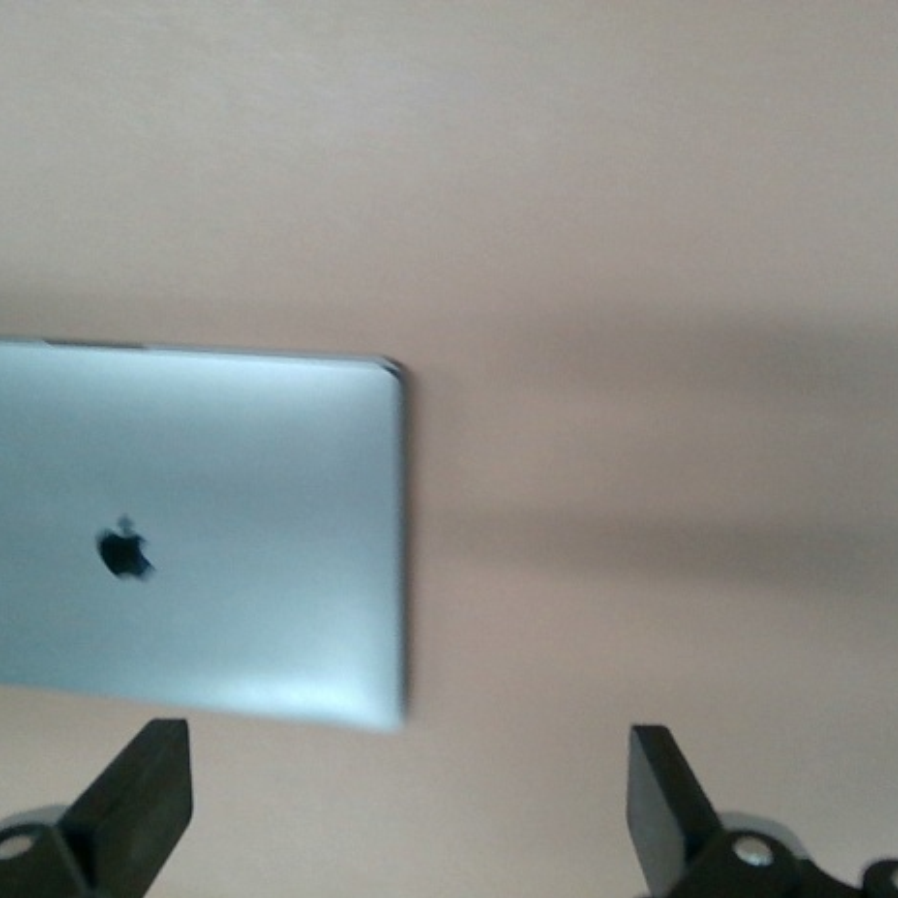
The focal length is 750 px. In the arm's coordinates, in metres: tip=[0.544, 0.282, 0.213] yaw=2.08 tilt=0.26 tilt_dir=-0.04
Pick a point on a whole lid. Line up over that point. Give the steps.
Whole lid: pixel (134, 533)
Going straight down, the gripper lands at: (497, 448)
Offset right in the picture ≈ -0.192 m
Offset up in the picture ≈ -0.051 m
Picture right, in the arm's axes = (cos(yaw), sin(yaw)) = (cos(2.08), sin(2.08)) = (-0.487, 0.873)
Picture up, in the arm's axes = (-sin(yaw), cos(yaw)) = (-0.873, -0.487)
Move = offset right · picture right + offset up · picture up = -0.192 · (-0.487, 0.873) + (-0.051) · (-0.873, -0.487) = (0.138, -0.143) m
Target = tip + move = (0.544, 0.282) + (0.138, -0.143) = (0.682, 0.139) m
Length of the move = √(0.138² + (-0.143)²) = 0.199 m
Lined up before the move (within 0.02 m)? 0.199 ≥ 0.02, so no
